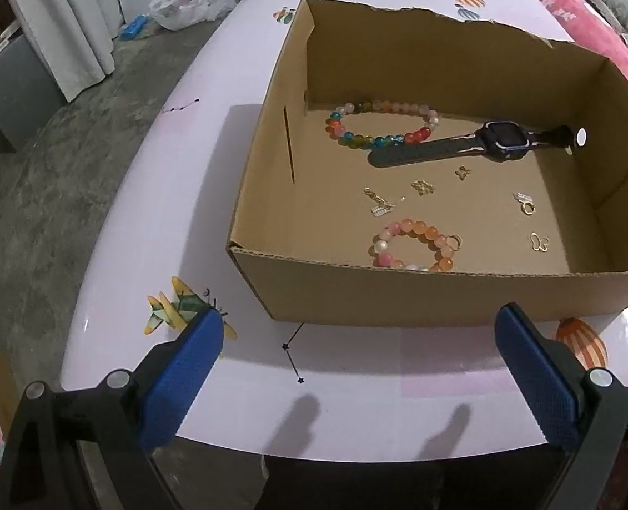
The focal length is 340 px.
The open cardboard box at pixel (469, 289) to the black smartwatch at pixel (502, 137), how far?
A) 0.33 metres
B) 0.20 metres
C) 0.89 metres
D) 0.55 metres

B

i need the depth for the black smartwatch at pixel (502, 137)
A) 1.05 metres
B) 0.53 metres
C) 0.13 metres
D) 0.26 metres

D

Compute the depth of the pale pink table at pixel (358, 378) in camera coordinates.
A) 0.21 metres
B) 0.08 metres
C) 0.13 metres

A

